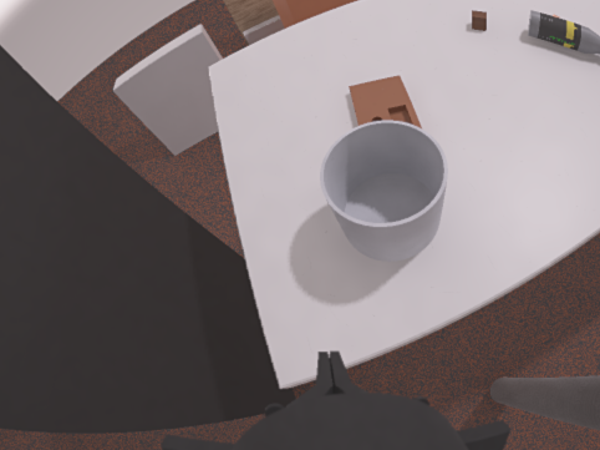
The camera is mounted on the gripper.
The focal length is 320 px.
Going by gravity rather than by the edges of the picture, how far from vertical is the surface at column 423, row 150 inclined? 1°
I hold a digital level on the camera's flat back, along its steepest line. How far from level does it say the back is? 32°
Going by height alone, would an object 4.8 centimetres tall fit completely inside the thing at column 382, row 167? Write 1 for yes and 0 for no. 1
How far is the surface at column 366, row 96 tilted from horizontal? 0°
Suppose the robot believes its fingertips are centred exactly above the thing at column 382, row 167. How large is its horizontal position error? 14.5 centimetres
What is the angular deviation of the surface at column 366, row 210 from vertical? 90°
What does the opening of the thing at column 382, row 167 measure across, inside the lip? 9.5 centimetres
